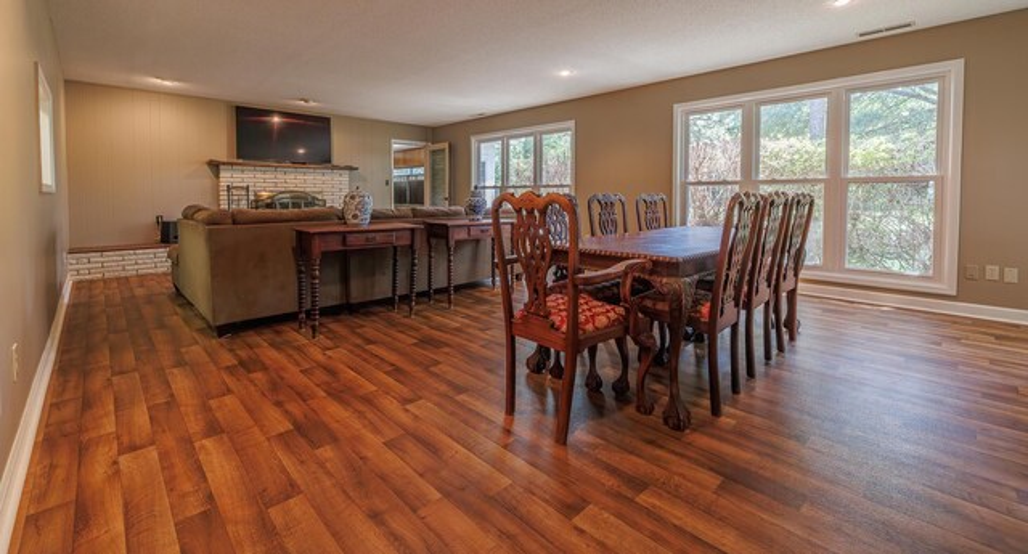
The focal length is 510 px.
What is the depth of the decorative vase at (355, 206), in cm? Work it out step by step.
Edge pixels: (356, 186), (356, 224)
Real size: about 29.3 cm
Size in the image = 224 - 186 = 38 px
Depth = focal length * real size / size in the image = 510 * 29.3 / 38 = 393.2 cm
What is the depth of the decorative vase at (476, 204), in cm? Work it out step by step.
Edge pixels: (475, 184), (475, 220)
Real size: about 34.6 cm
Size in the image = 220 - 184 = 36 px
Depth = focal length * real size / size in the image = 510 * 34.6 / 36 = 490.2 cm
